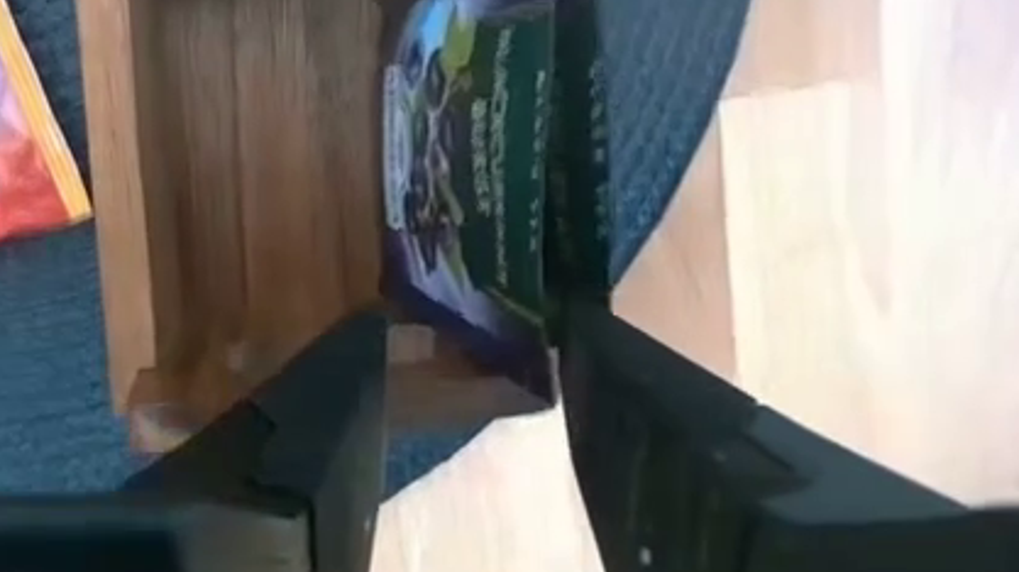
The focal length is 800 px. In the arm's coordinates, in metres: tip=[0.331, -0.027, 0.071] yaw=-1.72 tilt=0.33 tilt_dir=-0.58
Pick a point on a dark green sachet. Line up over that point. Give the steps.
Dark green sachet: pixel (477, 179)
Spot straight below the gripper: (441, 326)
Error right in the image ≈ 0.003 m
Error up in the image ≈ 0.025 m
Image right, in the arm's axes = (cos(yaw), sin(yaw)) = (cos(-1.72), sin(-1.72)) = (-0.149, -0.989)
Image up, in the arm's axes = (-sin(yaw), cos(yaw)) = (0.989, -0.149)
Move = error right × image right + error up × image up = 0.003 × (-0.149, -0.989) + 0.025 × (0.989, -0.149) = (0.024, -0.007) m
Target = tip + move = (0.331, -0.027) + (0.024, -0.007) = (0.355, -0.034) m
Length of the move = √(0.024² + (-0.007)²) = 0.025 m
Lined up already (within 0.02 m)? 0.025 ≥ 0.02, so no
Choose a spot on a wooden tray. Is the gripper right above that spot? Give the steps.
Wooden tray: pixel (204, 155)
Spot straight below the gripper: (441, 326)
Error right in the image ≈ -0.043 m
Error up in the image ≈ 0.029 m
Image right, in the arm's axes = (cos(yaw), sin(yaw)) = (cos(-1.72), sin(-1.72)) = (-0.149, -0.989)
Image up, in the arm's axes = (-sin(yaw), cos(yaw)) = (0.989, -0.149)
Move = error right × image right + error up × image up = -0.043 × (-0.149, -0.989) + 0.029 × (0.989, -0.149) = (0.035, 0.038) m
Target = tip + move = (0.331, -0.027) + (0.035, 0.038) = (0.366, 0.011) m
Length of the move = √(0.035² + 0.038²) = 0.052 m
Lined up (within 0.02 m)? 0.052 ≥ 0.02, so no
